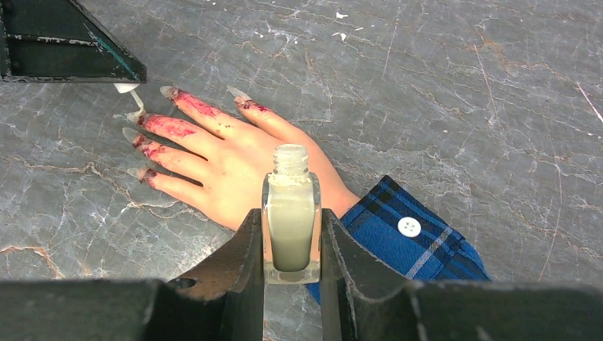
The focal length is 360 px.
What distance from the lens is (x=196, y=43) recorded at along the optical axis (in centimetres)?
31.0

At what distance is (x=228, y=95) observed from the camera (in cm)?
28.9

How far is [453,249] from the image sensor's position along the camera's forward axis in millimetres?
190

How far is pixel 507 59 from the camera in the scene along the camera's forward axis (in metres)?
0.309

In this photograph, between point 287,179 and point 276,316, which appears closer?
point 287,179

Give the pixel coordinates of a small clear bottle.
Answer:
[290, 225]

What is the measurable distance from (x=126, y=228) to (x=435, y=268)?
0.200 meters

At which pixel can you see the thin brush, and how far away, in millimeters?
(139, 104), 283 millimeters

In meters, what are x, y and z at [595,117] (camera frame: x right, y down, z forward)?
(0.237, -0.043, 0.286)

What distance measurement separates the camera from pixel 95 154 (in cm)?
26.5

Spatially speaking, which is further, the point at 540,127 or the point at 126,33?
the point at 126,33

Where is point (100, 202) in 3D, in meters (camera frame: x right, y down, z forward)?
(-0.144, 0.023, 0.250)

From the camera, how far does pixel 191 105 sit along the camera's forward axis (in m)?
0.259

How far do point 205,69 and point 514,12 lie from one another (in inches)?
11.35

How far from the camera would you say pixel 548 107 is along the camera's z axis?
289 millimetres

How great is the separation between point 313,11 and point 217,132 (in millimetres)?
161

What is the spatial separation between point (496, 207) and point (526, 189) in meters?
0.029

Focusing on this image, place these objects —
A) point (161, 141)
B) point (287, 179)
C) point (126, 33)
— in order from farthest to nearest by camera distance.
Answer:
point (126, 33), point (161, 141), point (287, 179)

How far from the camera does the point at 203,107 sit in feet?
0.834
